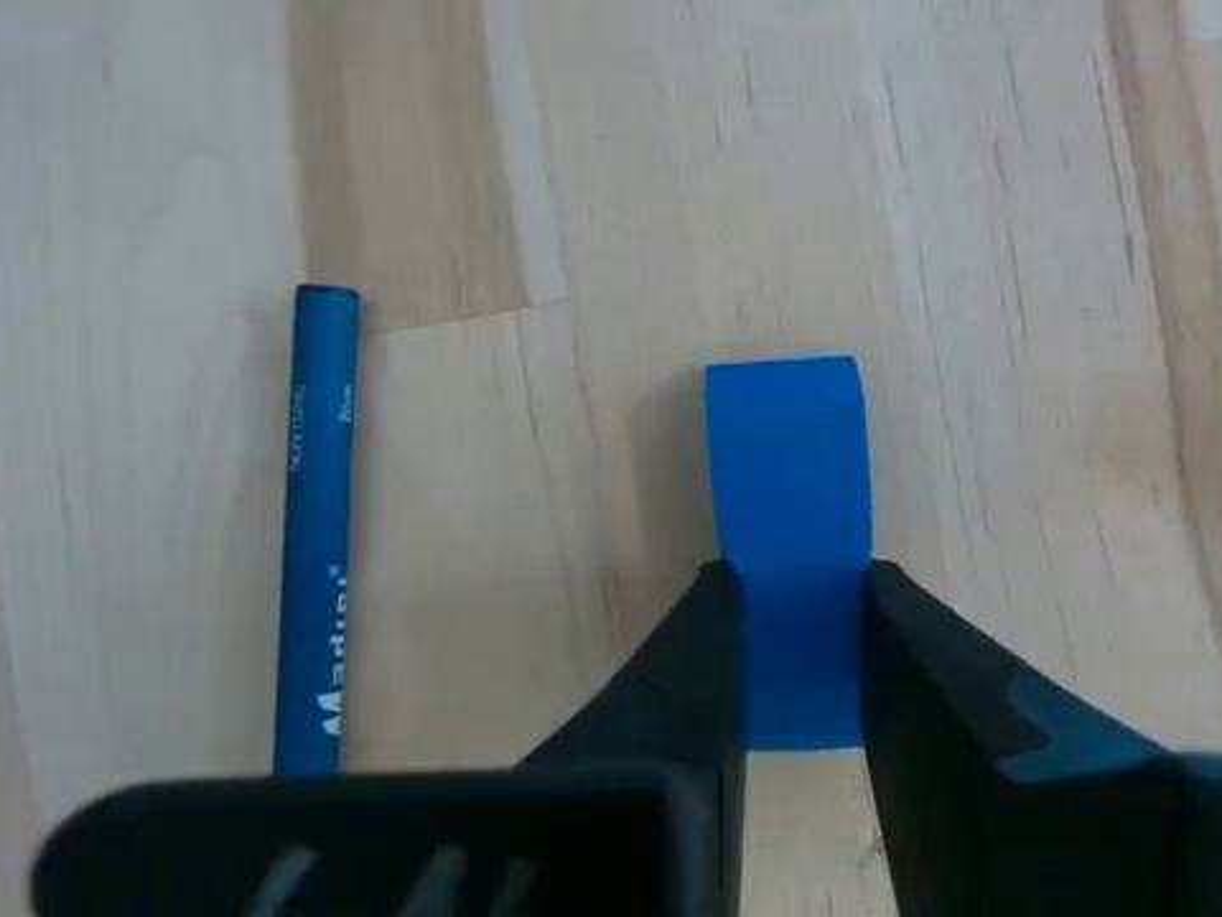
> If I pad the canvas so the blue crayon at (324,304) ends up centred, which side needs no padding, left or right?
right
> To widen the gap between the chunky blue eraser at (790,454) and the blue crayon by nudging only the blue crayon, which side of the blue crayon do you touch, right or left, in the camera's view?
right
